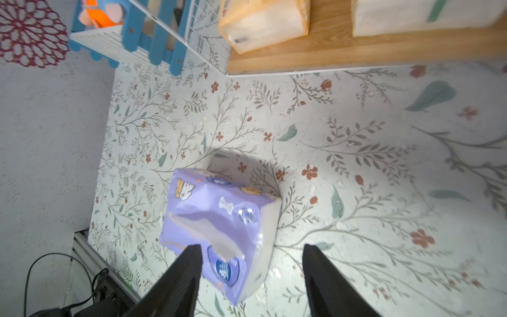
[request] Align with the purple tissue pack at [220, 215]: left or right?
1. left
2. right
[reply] 1
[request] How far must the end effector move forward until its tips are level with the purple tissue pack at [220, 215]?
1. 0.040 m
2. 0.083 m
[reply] 2
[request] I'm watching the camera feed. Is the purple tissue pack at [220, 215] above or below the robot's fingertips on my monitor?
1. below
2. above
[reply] 2
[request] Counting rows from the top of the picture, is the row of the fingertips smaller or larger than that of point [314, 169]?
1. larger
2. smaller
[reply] 1
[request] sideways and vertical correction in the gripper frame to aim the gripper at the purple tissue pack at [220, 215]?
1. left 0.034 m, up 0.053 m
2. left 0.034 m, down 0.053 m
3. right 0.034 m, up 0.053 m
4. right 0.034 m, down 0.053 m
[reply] 2
